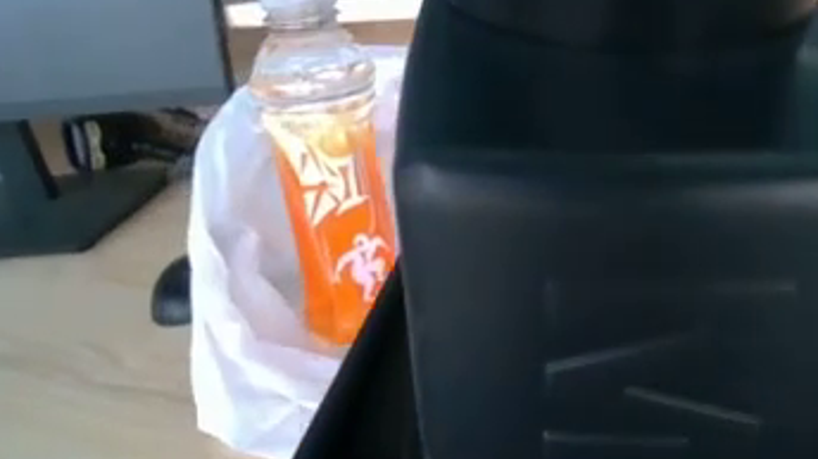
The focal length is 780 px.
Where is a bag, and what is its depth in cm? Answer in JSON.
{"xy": [260, 365], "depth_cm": 39.7}
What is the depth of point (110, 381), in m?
0.486
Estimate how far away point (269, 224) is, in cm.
45.5
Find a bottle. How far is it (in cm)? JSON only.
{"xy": [315, 70], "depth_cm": 38.7}
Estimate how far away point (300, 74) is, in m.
0.386
